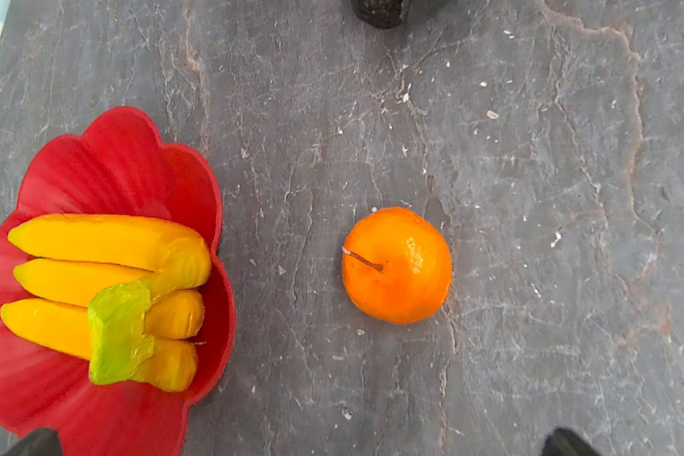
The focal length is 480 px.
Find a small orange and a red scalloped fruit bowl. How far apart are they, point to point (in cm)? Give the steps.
Small orange: at (397, 256), depth ≈ 25.1 cm
Red scalloped fruit bowl: at (113, 170), depth ≈ 38.9 cm
Difference in the image plane ≈ 20.9 cm
Depth difference = 38.9 - 25.1 = 13.8 cm
Distance = √(difference in the image plane² + depth difference²) = √(20.9² + 13.8²) = 25.0 cm
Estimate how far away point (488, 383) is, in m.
0.26
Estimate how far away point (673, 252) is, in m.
0.23
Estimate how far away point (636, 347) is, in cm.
23.2
